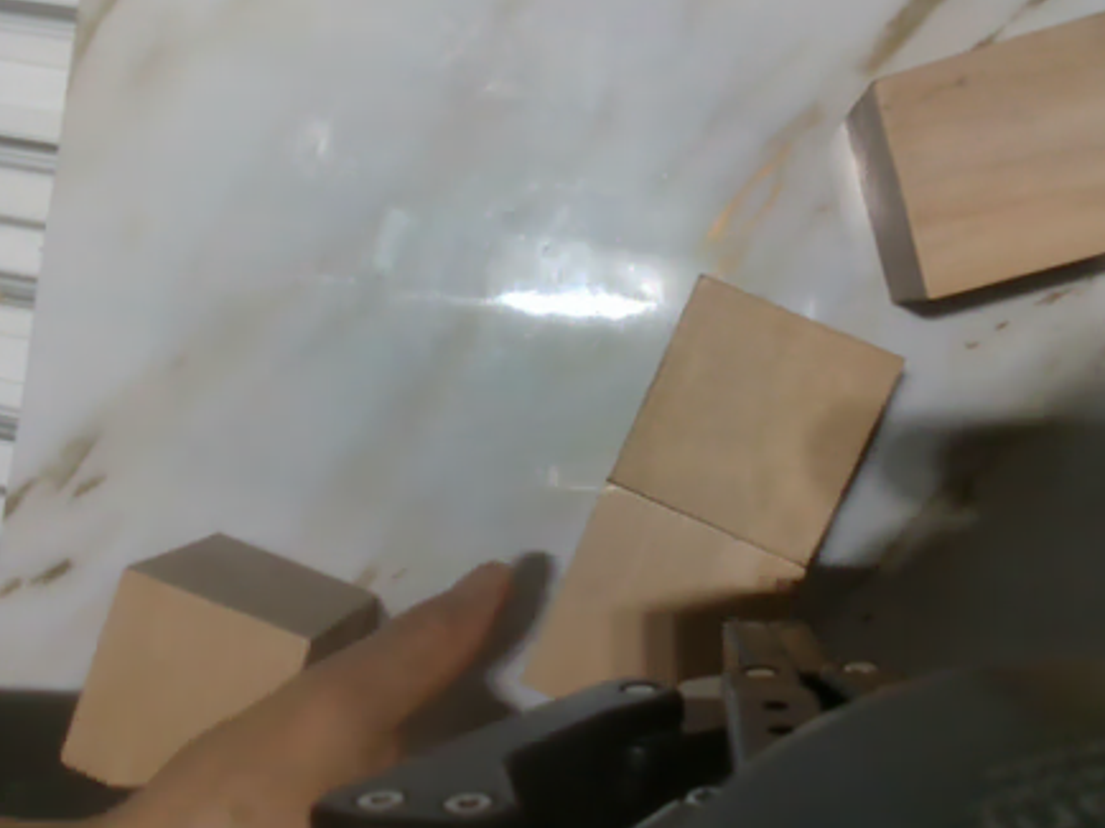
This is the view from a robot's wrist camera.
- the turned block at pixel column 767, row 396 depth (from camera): 301 millimetres
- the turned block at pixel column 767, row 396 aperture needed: 57 millimetres
